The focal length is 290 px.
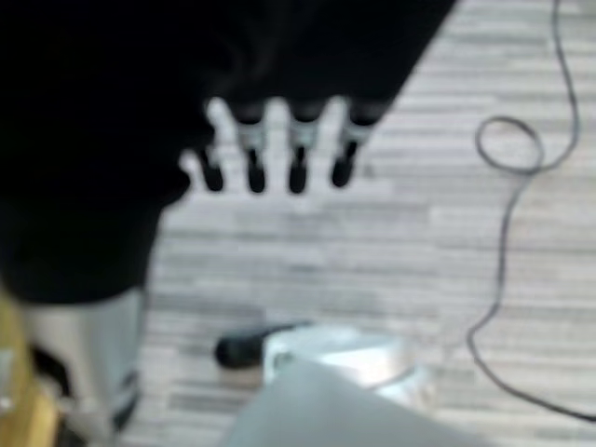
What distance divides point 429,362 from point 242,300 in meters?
0.350

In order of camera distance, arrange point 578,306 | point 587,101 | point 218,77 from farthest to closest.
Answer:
point 587,101 > point 578,306 > point 218,77

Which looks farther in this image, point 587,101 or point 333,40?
point 587,101

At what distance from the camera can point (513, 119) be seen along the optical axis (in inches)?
24.51

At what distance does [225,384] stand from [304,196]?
0.389 metres

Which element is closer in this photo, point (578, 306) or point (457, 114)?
point (578, 306)

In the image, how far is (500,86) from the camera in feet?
2.125

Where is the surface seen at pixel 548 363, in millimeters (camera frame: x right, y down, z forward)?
(446, 213, 492)

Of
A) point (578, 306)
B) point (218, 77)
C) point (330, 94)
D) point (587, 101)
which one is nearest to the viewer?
point (218, 77)

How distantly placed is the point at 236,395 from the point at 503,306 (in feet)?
1.634

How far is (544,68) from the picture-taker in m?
0.653

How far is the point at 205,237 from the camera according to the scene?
24.10 inches

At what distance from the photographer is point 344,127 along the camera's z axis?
121mm

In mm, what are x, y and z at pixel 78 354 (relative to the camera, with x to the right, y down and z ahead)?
(-61, 35, 88)

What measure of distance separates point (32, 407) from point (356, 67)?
59.0 cm

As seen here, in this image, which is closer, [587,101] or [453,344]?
[453,344]

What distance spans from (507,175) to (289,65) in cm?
68.0

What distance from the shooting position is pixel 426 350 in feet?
1.689

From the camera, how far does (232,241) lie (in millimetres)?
605

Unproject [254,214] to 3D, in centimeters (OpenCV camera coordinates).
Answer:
(-6.1, -4.8, 61.7)

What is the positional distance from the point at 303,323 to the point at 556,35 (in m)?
0.887

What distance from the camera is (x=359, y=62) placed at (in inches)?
3.20

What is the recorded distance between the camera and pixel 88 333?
0.281 ft
